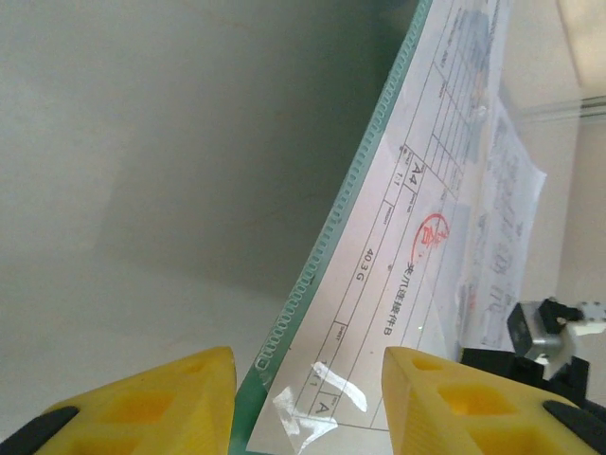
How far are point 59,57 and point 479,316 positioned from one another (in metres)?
0.385

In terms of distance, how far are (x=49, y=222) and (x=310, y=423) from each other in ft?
0.326

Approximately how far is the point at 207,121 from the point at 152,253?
2.27 inches

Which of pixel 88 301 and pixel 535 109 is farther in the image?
pixel 535 109

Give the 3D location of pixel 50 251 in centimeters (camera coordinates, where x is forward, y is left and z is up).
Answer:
(11.6, 8.0, -0.8)

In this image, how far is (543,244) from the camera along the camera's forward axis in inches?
21.60

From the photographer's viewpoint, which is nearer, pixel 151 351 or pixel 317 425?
pixel 317 425

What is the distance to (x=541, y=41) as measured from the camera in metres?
0.499

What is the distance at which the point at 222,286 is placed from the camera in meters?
0.162

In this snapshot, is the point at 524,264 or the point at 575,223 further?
the point at 575,223

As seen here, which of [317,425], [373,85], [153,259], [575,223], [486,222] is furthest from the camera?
[575,223]

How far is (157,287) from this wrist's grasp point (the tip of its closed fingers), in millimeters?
76

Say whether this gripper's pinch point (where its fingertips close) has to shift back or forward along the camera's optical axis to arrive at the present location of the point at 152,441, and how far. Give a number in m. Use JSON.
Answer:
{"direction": "back", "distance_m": 0.038}

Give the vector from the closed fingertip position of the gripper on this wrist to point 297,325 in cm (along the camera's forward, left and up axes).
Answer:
(0.2, 0.3, 1.0)

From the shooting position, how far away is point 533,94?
1.590 ft

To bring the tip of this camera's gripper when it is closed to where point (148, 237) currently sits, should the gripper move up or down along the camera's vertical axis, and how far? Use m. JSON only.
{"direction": "up", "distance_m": 0.031}

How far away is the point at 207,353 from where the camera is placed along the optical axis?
0.087 m

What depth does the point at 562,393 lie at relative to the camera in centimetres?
23.0

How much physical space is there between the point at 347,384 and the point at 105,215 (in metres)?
0.097

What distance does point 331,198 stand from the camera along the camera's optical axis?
211mm

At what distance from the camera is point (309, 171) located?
0.646 feet

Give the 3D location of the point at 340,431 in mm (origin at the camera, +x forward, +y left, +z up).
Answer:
(109, -11, -60)

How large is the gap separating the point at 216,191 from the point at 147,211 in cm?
3.1

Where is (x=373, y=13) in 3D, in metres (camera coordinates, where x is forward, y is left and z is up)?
(0.230, -0.044, 0.133)

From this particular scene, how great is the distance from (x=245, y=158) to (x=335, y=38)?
94 millimetres

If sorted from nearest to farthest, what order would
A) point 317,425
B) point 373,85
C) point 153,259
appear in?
point 317,425 → point 153,259 → point 373,85

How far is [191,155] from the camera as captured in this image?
0.488 ft
